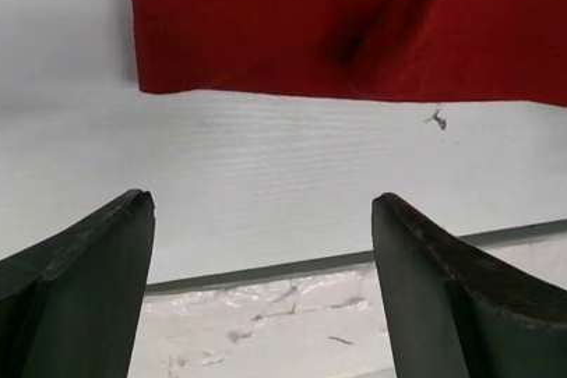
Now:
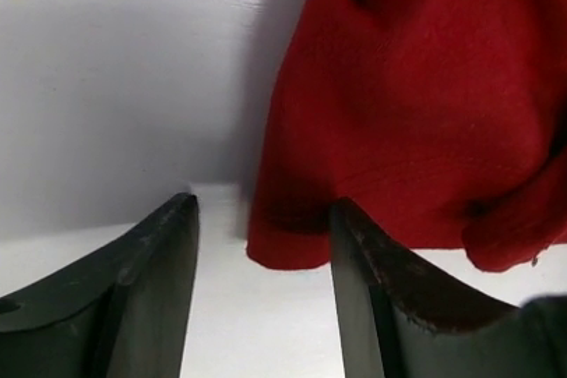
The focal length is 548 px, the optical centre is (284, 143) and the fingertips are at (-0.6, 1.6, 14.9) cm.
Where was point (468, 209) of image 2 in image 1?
[344, 44]
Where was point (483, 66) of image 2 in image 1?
out of view
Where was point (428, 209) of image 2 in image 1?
[306, 41]
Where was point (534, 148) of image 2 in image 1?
out of view
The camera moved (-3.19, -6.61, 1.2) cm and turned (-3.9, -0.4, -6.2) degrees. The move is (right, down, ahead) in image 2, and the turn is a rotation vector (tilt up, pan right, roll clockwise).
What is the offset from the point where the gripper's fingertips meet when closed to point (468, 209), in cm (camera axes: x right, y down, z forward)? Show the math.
Match in image 1: (344, 44)
Lens distortion: small
Without the rotation = (344, 44) rotated by (3.9, 0.4, 6.2) degrees = (361, 12)
Disparity in y = 12 - 209 = -197 px
Pixels from centre = 12 - 143 = -131 px
Depth = (focal length · move down - pixels from centre · move ahead) / disparity = (548 · (-6.61) - (-131) · 1.2) / (-197) = (-3622.28 - (-157.2)) / (-197) = -3465.08 / (-197) = 17.6 cm
Right of the camera = (x - centre x) · depth / focal length = (468 - 284) · 17.6 / 548 = 5.9 cm
Down from the camera = (y - centre y) · depth / focal length = (209 - 143) · 17.6 / 548 = 2.1 cm
Offset = (right, down, depth) - fingertips = (5.9, 2.1, 17.6) - (-0.6, 1.6, 14.9) = (6.5, 0.5, 2.7) cm
If I closed now, would that point be between the fingertips? no
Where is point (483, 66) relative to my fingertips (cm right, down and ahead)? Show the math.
Match in image 1: out of view, so can't triangulate
Depth by eye ≈ 13.1 cm
Right of the camera = (x - centre x) · depth / focal length = (483 - 284) · 13.1 / 548 = 4.8 cm
Down from the camera = (y - centre y) · depth / focal length = (66 - 143) · 13.1 / 548 = -1.8 cm
Offset = (right, down, depth) - fingertips = (4.8, -1.8, 13.1) - (-0.6, 1.6, 14.9) = (5.4, -3.4, -1.8) cm
If I closed now, would that point be between the fingertips? no
